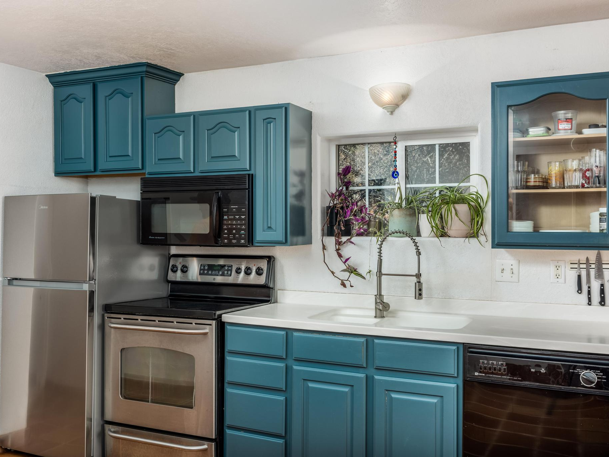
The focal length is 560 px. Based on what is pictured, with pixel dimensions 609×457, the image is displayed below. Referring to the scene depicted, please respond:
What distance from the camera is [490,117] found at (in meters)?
2.84

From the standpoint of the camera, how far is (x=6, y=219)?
323 centimetres

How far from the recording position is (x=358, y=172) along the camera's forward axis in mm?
3267

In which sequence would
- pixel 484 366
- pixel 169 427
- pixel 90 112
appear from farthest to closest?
pixel 90 112 → pixel 169 427 → pixel 484 366

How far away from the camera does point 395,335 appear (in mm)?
2421

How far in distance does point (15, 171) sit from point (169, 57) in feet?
3.84

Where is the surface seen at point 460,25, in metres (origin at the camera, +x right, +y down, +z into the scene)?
(0.75, -0.98, 2.71)

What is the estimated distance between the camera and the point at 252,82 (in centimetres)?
336

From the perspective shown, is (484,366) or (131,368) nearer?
(484,366)

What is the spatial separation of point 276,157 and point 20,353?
6.05 ft

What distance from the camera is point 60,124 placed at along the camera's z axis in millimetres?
3520

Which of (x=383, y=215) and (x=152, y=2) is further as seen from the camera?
(x=383, y=215)

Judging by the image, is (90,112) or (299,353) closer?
(299,353)

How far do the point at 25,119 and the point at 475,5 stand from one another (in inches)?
104

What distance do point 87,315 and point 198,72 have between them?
162 cm

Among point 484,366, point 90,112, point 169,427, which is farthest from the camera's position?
point 90,112

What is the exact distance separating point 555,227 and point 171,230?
2010 mm

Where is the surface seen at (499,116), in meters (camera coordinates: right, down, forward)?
(0.89, -0.51, 2.57)

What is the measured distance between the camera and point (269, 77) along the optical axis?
332 cm

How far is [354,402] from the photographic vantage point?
2495mm

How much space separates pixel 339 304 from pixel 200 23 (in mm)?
1650

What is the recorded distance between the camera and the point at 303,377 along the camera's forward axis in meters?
2.60

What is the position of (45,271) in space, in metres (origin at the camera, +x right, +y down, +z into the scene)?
(-1.45, 0.24, 3.09)
